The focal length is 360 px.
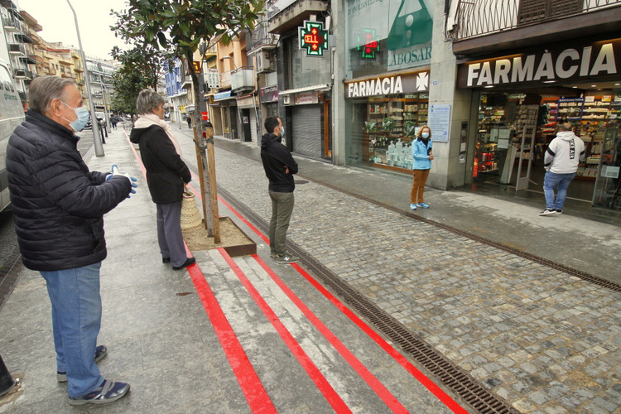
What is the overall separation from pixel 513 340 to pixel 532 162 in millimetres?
10186

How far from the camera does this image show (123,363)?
282 cm

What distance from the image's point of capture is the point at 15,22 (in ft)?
149

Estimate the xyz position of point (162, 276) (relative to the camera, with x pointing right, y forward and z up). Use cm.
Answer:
(-175, 424, -82)

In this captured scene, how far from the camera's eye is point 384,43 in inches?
463

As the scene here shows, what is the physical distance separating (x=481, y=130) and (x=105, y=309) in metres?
10.2

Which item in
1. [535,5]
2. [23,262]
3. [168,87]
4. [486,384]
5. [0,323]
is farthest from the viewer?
[168,87]

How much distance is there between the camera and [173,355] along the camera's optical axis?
2920 millimetres

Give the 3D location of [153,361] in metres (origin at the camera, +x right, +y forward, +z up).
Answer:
(-1.25, 2.85, -1.23)

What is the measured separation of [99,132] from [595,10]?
23877 millimetres

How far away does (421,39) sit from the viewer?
10.2m

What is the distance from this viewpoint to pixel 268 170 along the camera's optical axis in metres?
4.98

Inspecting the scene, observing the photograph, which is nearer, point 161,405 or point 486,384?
point 161,405

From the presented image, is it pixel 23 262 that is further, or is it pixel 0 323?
pixel 0 323

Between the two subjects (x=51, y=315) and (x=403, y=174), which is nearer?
(x=51, y=315)

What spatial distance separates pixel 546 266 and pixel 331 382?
154 inches

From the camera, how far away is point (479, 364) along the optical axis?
3117 millimetres

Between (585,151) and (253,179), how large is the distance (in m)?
10.2

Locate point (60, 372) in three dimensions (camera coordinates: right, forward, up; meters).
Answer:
(-1.84, 2.63, -1.22)

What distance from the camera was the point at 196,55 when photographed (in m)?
33.4

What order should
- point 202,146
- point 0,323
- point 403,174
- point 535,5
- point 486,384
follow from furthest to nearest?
point 403,174, point 535,5, point 202,146, point 0,323, point 486,384

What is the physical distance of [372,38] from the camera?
12242 mm

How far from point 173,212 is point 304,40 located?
10969 mm
